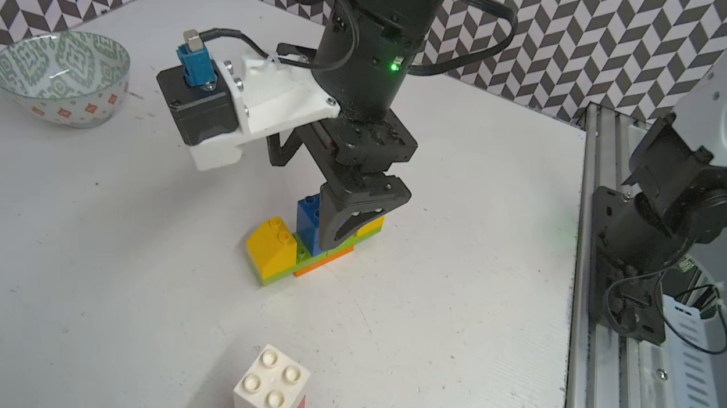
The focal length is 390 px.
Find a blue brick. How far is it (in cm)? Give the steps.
Position in the image: (306, 227)
Endpoints: (308, 196), (308, 250)
Size in pixels = 250 - 196 = 54 px
Real size: about 4.2 cm
Depth = focal length * real size / size in pixels = 390 * 4.2 / 54 = 30.3 cm
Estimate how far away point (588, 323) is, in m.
0.370
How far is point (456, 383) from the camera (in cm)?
31.4
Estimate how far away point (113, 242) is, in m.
0.337
